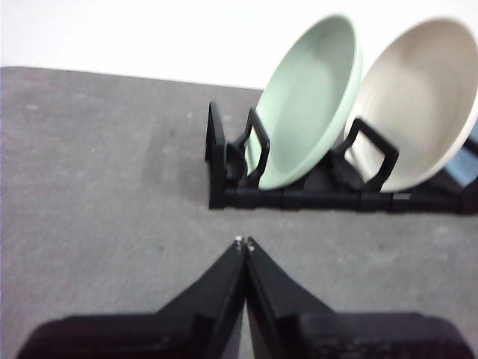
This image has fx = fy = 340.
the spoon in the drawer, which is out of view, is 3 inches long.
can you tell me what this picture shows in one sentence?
a dark gripper reaches over a gray surface toward a black rack holding a pale green dish, a cream one and something blue at the right edge.

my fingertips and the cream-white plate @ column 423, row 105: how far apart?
Around 364 millimeters.

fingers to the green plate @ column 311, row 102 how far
Around 288 millimeters.

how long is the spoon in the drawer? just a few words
3 inches long

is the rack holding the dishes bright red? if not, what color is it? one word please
black

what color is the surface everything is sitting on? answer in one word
gray

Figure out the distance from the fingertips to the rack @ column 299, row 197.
Around 252 millimeters.

